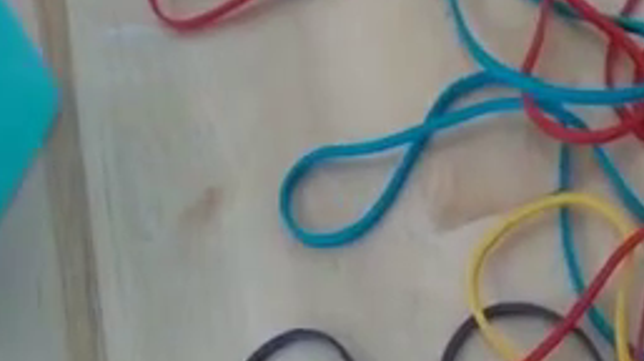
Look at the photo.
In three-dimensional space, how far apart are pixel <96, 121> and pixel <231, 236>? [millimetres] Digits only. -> 61
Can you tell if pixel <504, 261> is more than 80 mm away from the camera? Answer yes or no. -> Yes
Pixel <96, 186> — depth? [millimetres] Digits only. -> 231
